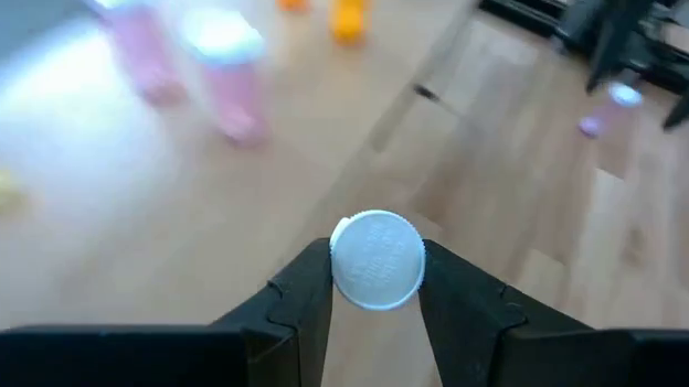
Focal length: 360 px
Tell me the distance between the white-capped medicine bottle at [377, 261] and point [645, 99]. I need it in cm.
57
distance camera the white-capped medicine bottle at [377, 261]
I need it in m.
0.09
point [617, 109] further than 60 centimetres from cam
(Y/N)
N
